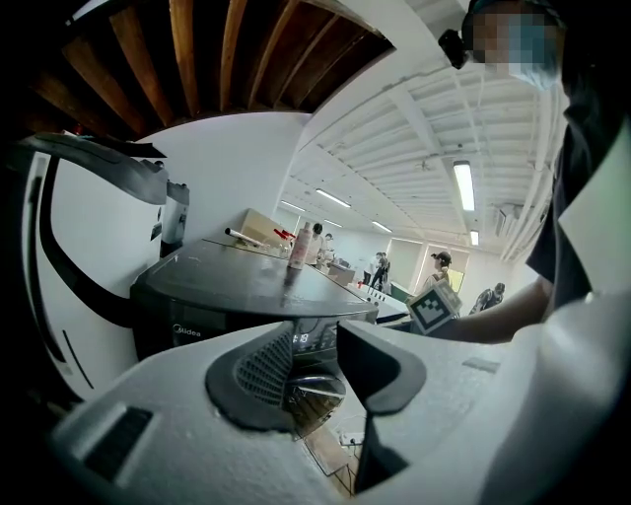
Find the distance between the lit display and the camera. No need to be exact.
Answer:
About 278 mm
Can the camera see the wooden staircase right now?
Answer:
No
